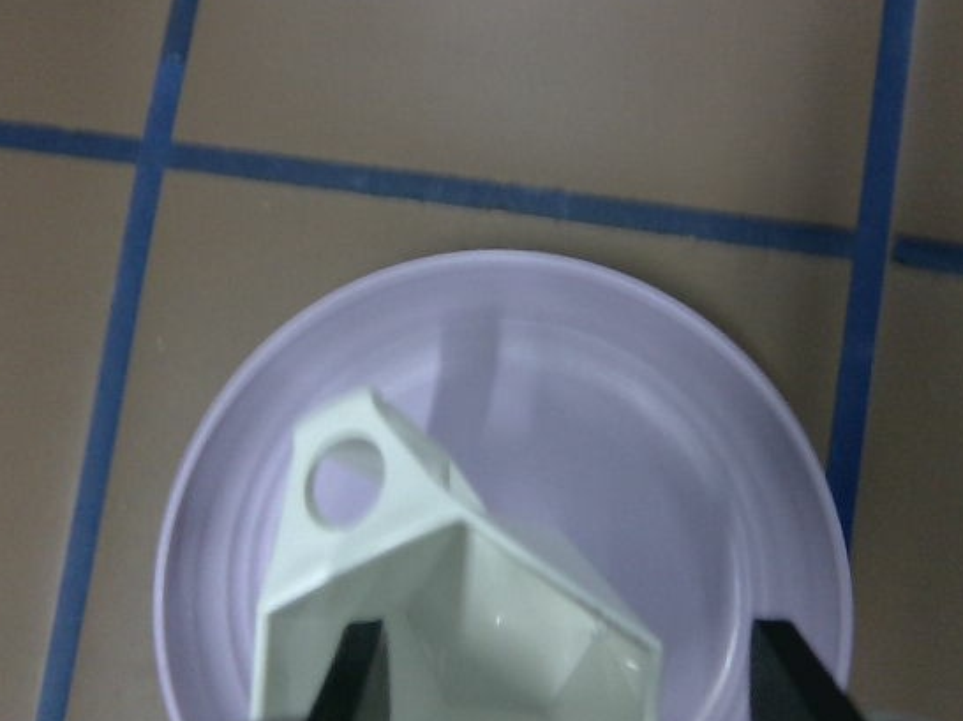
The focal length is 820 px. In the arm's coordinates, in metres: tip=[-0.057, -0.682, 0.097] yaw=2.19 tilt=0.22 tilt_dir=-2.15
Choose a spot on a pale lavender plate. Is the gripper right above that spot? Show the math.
Pale lavender plate: at (686, 436)
Spot straight below the gripper: (576, 614)
Gap right in the picture ≈ 0.033 m
Gap up in the picture ≈ 0.040 m
Picture right, in the arm's axes = (cos(yaw), sin(yaw)) = (cos(2.19), sin(2.19)) = (-0.580, 0.814)
Picture up, in the arm's axes = (-sin(yaw), cos(yaw)) = (-0.814, -0.580)
Move = gap right × picture right + gap up × picture up = 0.033 × (-0.580, 0.814) + 0.040 × (-0.814, -0.580) = (-0.052, 0.004) m
New position = tip + move = (-0.057, -0.682) + (-0.052, 0.004) = (-0.109, -0.678) m
Distance to move = √((-0.052)² + 0.004²) = 0.052 m
Lined up (within 0.02 m)? 0.052 ≥ 0.02, so no
